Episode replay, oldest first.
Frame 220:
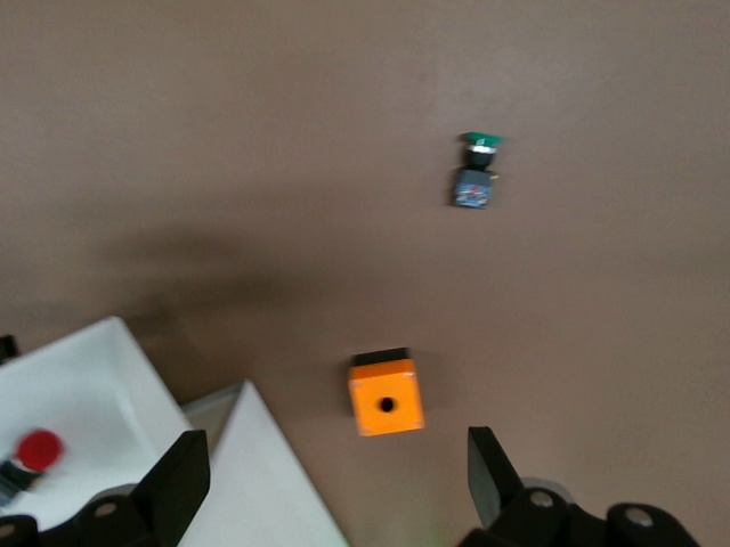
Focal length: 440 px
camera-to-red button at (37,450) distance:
410 millimeters
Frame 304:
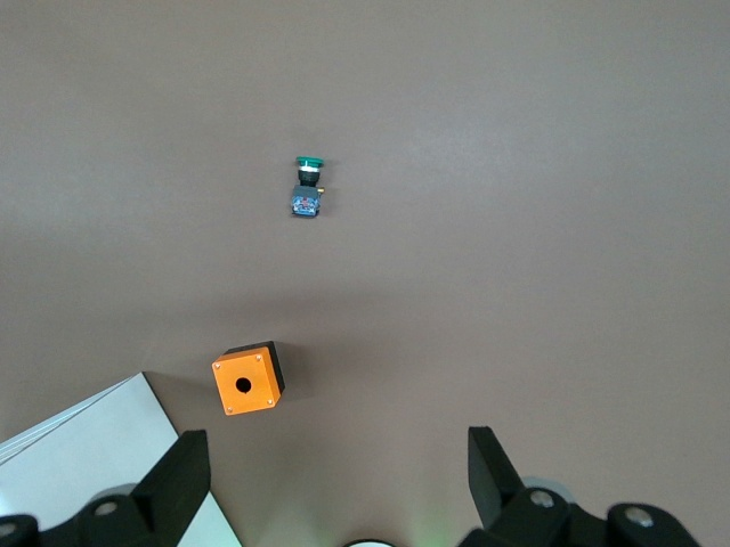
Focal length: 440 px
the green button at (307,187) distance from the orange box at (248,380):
278 millimeters
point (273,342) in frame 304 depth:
656 millimeters
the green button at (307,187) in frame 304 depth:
596 millimeters
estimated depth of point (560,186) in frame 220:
502 millimeters
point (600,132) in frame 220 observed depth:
484 millimeters
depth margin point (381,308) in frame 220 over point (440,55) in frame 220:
85 millimeters
